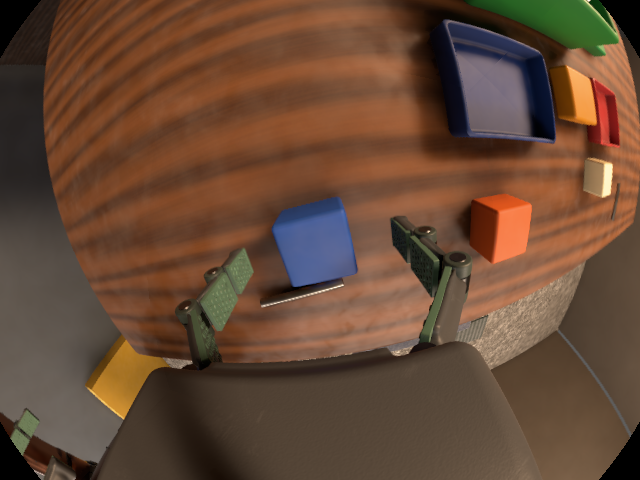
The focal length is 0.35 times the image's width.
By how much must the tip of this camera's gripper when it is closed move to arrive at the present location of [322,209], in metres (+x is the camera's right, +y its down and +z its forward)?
(0.004, -0.033, 0.005)

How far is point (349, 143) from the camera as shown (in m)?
0.189

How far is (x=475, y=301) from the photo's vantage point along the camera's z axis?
0.869 feet

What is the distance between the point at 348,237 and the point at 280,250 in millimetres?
55

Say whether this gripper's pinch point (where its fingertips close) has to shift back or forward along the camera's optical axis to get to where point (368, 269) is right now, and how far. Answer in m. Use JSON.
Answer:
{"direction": "forward", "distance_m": 0.070}

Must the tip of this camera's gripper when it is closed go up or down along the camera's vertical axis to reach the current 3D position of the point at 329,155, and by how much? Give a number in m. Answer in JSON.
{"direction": "up", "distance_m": 0.086}

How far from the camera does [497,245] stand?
17.4cm

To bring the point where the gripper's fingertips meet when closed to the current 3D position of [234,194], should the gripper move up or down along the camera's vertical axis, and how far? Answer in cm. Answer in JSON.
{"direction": "up", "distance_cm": 5.4}

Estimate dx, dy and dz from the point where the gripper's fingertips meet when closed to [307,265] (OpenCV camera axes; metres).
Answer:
(-0.009, 0.013, 0.011)

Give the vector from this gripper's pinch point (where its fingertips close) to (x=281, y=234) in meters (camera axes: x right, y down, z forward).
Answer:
(-0.028, -0.013, 0.001)

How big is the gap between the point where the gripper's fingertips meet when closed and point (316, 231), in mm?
15

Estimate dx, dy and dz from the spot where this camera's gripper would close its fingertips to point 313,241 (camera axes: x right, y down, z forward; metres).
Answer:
(-0.003, -0.007, 0.003)

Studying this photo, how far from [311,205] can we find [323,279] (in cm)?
6.6

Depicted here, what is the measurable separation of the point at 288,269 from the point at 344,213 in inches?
2.59

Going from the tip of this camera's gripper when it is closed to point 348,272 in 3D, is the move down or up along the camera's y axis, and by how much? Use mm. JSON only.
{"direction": "down", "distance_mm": 19}

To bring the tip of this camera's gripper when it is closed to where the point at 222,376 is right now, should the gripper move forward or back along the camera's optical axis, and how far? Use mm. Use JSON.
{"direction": "back", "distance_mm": 126}

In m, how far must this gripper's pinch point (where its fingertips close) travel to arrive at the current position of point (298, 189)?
0.070

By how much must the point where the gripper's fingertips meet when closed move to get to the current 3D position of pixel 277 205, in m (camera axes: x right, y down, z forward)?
(-0.040, -0.042, 0.042)

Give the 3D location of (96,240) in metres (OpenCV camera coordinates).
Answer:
(-0.363, 0.001, 0.229)

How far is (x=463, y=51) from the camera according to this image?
0.136 metres
